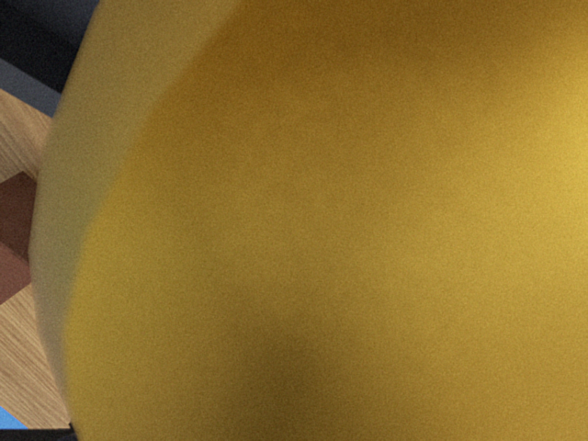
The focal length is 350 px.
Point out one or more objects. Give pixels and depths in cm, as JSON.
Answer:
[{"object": "cube", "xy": [16, 233], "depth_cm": 11.6}, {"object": "can", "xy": [320, 222], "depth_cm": 1.3}]

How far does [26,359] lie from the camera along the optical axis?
0.186 metres

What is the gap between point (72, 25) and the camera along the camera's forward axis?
10.4 cm

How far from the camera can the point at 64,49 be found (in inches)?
3.99

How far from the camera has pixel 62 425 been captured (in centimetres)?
21.8

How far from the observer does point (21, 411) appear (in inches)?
8.29

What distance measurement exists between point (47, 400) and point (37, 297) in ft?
0.814

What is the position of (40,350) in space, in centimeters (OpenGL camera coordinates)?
(-13.3, -6.8, -18.2)

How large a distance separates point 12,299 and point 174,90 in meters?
0.205

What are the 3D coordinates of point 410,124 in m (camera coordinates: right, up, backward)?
(0.004, 0.003, -0.011)

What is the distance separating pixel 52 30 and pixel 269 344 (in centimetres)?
13.0

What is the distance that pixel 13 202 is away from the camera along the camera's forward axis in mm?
121

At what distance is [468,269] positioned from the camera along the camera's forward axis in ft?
0.044

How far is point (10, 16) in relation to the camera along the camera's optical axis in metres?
0.096
